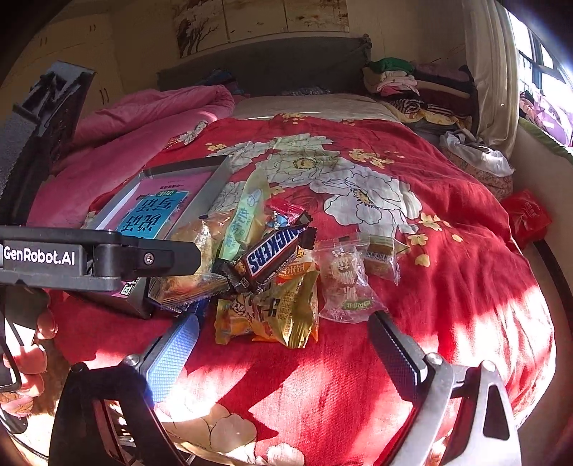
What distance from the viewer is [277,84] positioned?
1585 mm

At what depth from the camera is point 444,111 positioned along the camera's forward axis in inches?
40.17

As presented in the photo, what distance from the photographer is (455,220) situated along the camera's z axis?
236 millimetres

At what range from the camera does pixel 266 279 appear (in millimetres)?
168

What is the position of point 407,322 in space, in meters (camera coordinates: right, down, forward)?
(0.093, 0.054, 0.141)

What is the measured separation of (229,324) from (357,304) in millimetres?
96

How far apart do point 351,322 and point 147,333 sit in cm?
18.0

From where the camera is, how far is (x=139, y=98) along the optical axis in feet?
2.134

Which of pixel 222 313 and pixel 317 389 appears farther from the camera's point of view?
pixel 222 313

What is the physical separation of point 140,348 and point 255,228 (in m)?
0.156

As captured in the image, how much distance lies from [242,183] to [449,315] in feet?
1.061

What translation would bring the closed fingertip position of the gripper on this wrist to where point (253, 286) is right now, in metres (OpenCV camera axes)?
(-0.025, -0.009, 0.036)

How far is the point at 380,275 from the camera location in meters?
0.183

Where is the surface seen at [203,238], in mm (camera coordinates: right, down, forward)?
(-59, -9, 153)

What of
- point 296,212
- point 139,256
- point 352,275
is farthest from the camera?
point 296,212

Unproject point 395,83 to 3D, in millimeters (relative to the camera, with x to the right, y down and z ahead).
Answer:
(793, -1192, 1072)

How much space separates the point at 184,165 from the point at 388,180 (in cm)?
36.7

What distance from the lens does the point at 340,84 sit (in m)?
1.487

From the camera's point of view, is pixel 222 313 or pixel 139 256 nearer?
pixel 139 256

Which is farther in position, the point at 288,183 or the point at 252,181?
the point at 288,183

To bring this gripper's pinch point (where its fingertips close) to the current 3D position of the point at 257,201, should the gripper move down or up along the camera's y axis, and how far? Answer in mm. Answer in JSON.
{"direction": "up", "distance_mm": 79}

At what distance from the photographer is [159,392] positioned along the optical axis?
5.9cm

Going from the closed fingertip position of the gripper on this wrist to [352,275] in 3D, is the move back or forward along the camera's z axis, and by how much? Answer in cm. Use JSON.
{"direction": "forward", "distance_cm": 2.4}

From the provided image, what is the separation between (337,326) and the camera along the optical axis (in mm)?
155

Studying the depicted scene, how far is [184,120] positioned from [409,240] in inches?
32.69

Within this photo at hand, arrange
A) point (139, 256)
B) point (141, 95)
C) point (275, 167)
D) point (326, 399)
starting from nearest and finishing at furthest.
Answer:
point (139, 256) → point (326, 399) → point (275, 167) → point (141, 95)

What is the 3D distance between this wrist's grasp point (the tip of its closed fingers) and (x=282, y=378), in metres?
0.052
